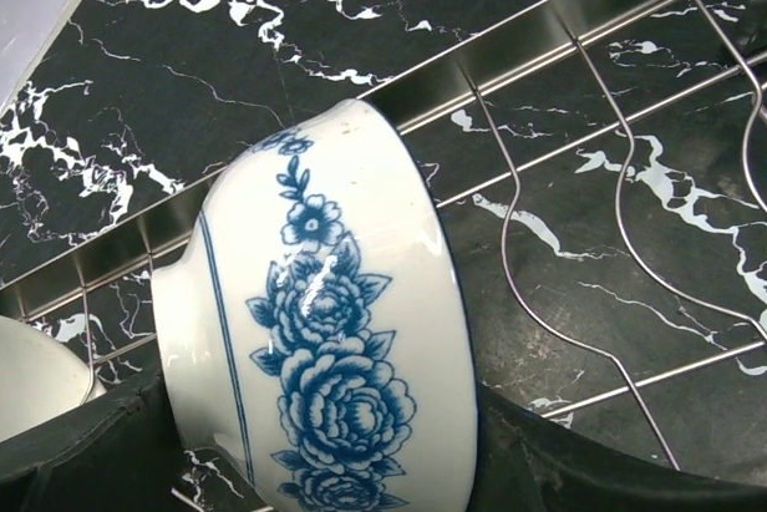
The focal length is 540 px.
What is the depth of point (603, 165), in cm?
22.6
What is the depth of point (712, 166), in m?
0.210
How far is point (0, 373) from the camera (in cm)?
21.5
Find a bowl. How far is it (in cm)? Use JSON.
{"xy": [308, 308], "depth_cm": 9.5}
